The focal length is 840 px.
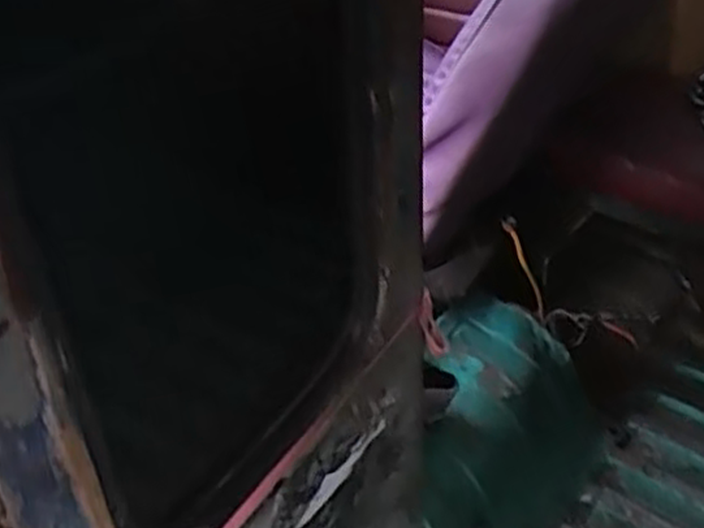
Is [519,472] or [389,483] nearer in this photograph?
[389,483]

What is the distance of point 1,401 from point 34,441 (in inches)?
1.25

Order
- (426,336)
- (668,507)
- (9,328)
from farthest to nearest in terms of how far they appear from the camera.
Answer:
(668,507) → (426,336) → (9,328)

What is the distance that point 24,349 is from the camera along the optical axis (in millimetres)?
356

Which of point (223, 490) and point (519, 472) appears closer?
point (223, 490)

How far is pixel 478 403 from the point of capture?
3.445ft

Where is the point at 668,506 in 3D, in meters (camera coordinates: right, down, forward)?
(0.391, 0.298, 1.053)

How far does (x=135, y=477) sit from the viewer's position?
0.468 meters

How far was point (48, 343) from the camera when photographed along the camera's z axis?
0.371 metres

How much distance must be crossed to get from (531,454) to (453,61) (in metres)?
0.498

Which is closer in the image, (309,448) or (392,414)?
(309,448)

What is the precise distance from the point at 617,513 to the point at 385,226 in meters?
0.629

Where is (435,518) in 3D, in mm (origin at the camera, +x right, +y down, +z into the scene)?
(98, 296, 1009)

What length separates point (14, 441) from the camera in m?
0.372

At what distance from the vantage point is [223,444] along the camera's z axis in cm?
54.3

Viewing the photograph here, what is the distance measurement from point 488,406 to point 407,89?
1.938 ft

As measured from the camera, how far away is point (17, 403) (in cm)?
36.4

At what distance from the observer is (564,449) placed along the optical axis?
1.082 m

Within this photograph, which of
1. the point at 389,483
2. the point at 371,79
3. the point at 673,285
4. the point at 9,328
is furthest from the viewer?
the point at 673,285

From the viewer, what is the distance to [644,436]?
111.7 centimetres

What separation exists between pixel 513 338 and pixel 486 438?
0.513 feet

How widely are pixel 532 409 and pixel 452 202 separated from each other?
28.1 cm

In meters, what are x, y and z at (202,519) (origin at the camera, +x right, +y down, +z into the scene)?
(-0.095, 0.162, 0.556)
